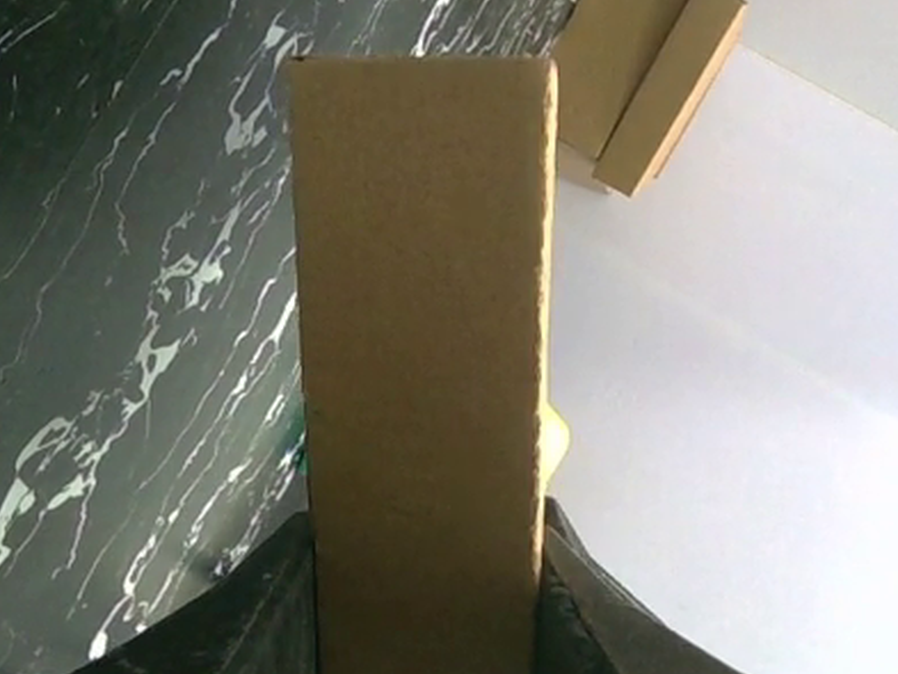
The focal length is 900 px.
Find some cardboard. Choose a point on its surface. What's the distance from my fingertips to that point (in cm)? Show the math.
Where the fingertips would meet: at (422, 531), depth ≈ 14.9 cm
Cardboard: at (421, 158), depth ≈ 10.5 cm
Forward = object depth - fingertip depth = 10.5 - 14.9 = -4.4 cm
Right of the fingertips ≈ 0.0 cm
Down from the fingertips ≈ -4.9 cm
Distance = sqrt(forward^2 + right^2 + down^2) = sqrt((-4.4)^2 + 0.0^2 + (-4.9)^2) = 6.6 cm
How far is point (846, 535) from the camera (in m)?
0.813
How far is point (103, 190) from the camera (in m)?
0.220
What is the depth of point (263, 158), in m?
0.292
